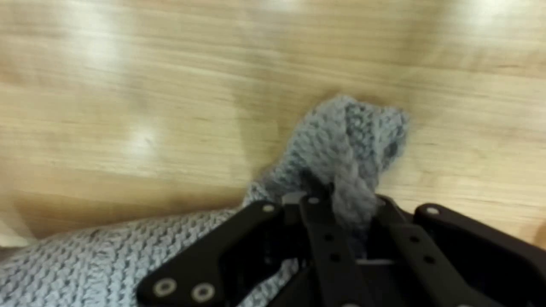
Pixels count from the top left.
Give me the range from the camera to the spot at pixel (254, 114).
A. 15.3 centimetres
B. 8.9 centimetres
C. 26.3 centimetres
A
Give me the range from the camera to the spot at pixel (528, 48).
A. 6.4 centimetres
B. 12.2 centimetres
B
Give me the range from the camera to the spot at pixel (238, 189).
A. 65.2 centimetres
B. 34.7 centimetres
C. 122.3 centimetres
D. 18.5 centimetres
D
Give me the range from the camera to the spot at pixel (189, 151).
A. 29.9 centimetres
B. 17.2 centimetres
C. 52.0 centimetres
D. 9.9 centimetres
B
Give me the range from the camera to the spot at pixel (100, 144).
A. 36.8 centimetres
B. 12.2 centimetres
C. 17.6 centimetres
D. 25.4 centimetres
C
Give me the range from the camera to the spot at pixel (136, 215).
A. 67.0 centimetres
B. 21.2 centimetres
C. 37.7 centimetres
B
